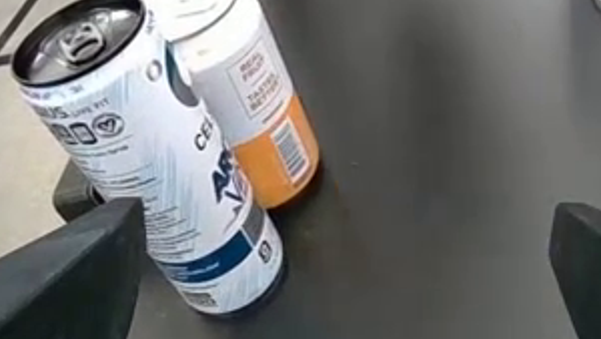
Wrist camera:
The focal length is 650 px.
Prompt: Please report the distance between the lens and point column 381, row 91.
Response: about 41.1 centimeters

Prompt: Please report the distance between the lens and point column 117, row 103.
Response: about 23.3 centimeters

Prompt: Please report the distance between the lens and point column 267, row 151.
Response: about 33.4 centimeters

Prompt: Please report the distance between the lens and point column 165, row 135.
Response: about 25.2 centimeters

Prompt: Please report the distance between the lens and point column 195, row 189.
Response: about 27.4 centimeters

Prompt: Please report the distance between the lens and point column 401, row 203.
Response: about 35.0 centimeters

